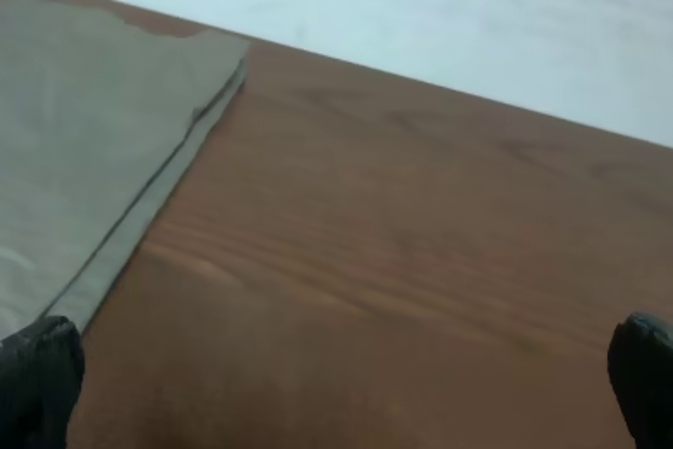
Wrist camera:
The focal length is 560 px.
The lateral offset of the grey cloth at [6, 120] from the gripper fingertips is 0.227 m left.
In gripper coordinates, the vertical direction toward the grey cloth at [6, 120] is down.
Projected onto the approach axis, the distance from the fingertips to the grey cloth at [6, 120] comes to 0.266 m.
